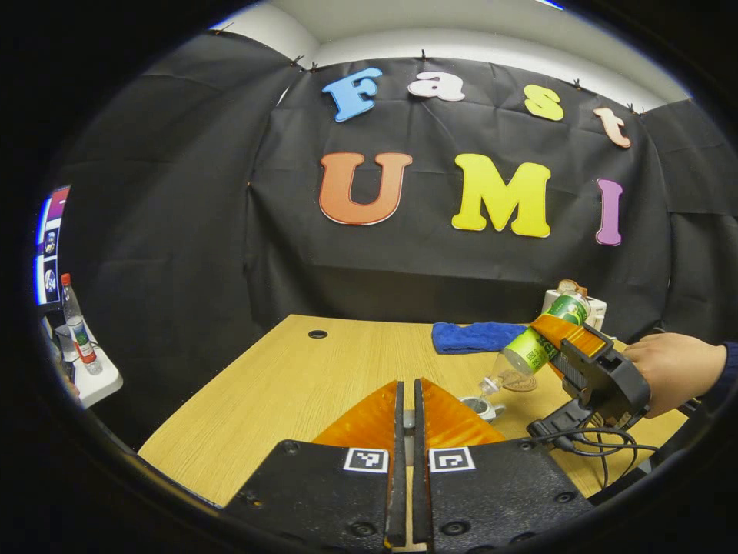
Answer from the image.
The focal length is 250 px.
the blue cloth near (473, 336) camera range: 57.6cm.
range the blue cloth near (473, 336) to the desk near (284, 377): 46.3cm.
the bottle near (530, 352) distance from viewpoint: 22.2cm.
point (232, 138) depth: 64.3cm.
